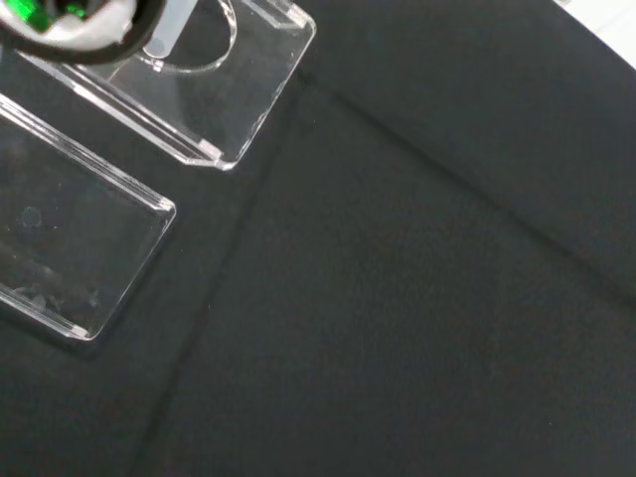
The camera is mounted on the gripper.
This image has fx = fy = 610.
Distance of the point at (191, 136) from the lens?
0.18 metres
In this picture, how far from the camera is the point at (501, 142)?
0.58 metres
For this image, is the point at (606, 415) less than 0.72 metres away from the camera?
yes
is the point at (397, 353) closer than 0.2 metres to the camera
no
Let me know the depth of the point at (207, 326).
0.36 metres
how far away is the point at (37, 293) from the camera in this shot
0.32 metres
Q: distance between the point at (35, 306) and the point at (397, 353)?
0.23 metres
